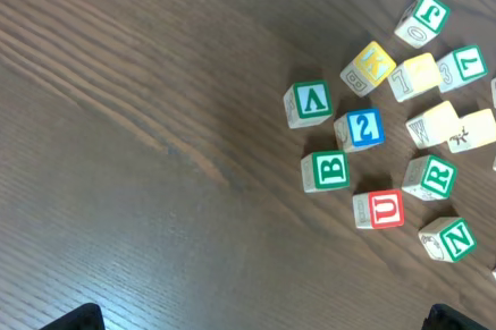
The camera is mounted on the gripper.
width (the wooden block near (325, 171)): 1.5 in
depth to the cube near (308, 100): 11.8 in
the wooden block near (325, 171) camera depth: 11.7 in
